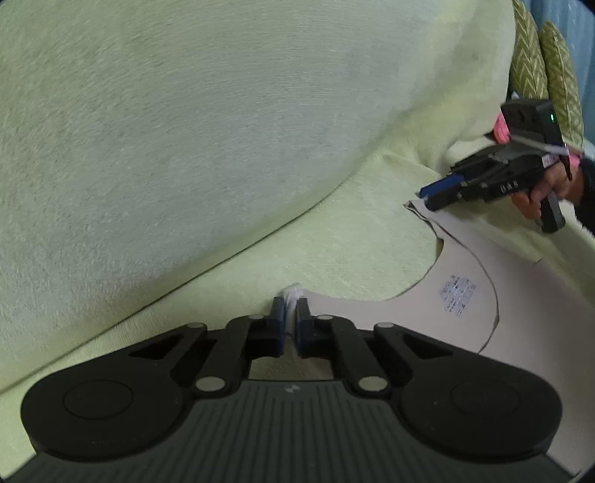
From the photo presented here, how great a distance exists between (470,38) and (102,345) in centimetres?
52.1

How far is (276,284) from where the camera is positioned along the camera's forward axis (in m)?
0.182

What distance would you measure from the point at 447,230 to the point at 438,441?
245 mm

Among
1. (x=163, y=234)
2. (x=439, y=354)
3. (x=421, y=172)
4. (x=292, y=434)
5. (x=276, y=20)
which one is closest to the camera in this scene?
(x=292, y=434)

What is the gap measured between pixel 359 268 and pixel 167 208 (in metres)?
0.140

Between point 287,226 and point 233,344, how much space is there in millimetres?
153

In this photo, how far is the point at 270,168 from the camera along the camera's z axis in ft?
0.515

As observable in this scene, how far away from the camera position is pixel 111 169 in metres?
0.088

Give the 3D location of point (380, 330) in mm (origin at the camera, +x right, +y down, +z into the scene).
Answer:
(30, 32, 89)

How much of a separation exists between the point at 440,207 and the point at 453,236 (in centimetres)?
4.4

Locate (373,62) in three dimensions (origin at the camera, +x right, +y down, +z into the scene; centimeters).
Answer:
(5.7, -12.4, 16.2)

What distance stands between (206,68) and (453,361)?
0.132m

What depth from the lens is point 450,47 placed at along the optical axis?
0.240 meters

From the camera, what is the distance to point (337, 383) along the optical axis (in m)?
0.061

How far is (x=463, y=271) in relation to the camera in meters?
0.202

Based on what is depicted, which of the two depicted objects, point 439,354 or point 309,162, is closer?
point 439,354

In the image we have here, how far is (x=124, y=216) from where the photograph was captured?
0.340 ft

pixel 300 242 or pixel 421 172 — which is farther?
pixel 421 172

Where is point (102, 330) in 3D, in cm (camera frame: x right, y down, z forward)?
(-11.2, 5.4, 12.9)

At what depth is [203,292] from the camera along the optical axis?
6.66 inches

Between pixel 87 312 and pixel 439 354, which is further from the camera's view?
pixel 87 312

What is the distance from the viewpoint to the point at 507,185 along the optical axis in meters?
0.214

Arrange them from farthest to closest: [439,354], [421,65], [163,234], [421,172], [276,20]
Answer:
[421,172], [421,65], [163,234], [276,20], [439,354]
